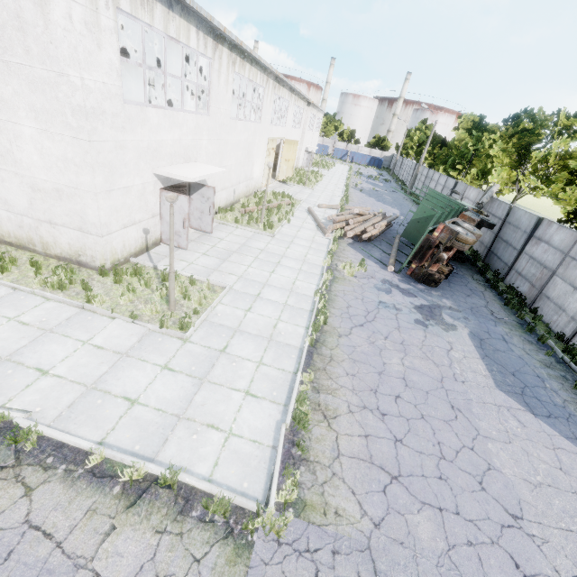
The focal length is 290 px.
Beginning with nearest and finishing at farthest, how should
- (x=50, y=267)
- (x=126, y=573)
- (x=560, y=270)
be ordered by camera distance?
(x=126, y=573)
(x=50, y=267)
(x=560, y=270)

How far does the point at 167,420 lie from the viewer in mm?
5574

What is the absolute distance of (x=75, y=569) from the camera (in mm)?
3666

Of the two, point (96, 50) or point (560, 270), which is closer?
point (96, 50)

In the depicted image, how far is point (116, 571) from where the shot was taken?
3.70 meters

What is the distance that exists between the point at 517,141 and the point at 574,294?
1407cm

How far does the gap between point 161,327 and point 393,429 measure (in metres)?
6.10

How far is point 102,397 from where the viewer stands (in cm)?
573

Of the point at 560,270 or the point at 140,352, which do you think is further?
the point at 560,270

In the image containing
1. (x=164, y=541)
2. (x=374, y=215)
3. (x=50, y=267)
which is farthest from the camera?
(x=374, y=215)

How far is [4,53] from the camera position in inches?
273

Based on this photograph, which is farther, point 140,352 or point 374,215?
point 374,215

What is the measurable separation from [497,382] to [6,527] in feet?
36.0

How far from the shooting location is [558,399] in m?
8.37

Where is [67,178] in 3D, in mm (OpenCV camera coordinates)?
(-6227, -3082, 8117)

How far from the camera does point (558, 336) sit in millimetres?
11508

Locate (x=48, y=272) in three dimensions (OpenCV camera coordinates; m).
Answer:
(-7.39, -0.49, 8.88)

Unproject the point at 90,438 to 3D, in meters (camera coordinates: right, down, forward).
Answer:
(-3.45, 2.62, 5.03)

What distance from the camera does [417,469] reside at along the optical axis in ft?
18.7

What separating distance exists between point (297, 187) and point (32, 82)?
2362 cm

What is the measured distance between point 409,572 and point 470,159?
120 ft

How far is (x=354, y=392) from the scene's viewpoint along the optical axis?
7.11 m

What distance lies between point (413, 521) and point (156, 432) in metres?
4.76
